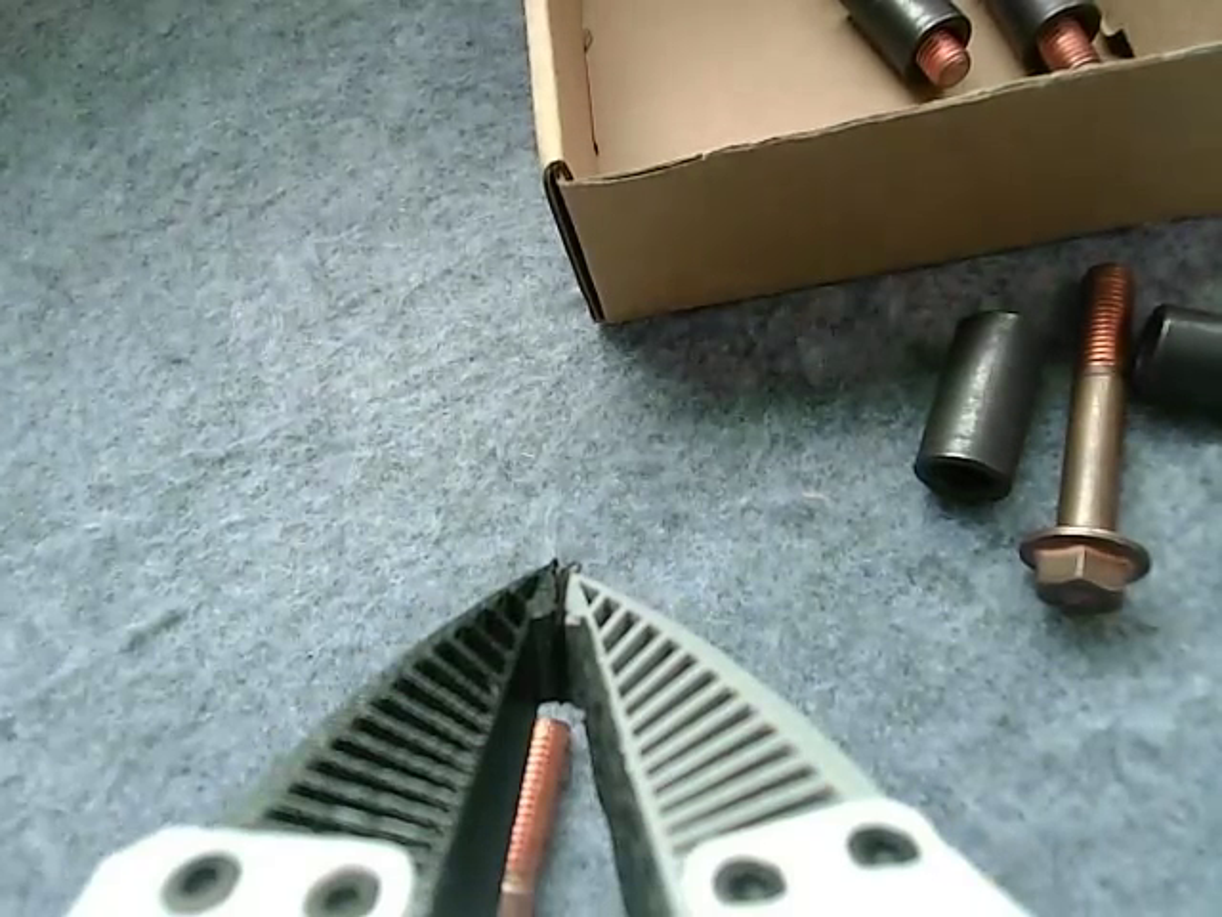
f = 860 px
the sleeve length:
3.8 cm
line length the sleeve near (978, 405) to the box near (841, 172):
5.1 cm
